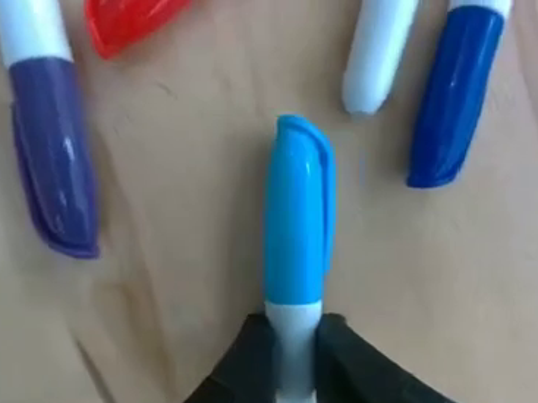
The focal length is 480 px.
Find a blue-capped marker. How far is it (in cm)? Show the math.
Position in the image: (453, 100)
Endpoints: (426, 84), (483, 100)
Span in the image = √((483 − 426)² + (100 − 84)²) = 59 px
True span ≈ 1.2 cm
Depth = focal length × true span / span in the image = 480 × 1.2 / 59 = 9.8 cm
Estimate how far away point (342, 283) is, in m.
0.110
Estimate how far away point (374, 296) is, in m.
0.112
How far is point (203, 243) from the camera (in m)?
0.104
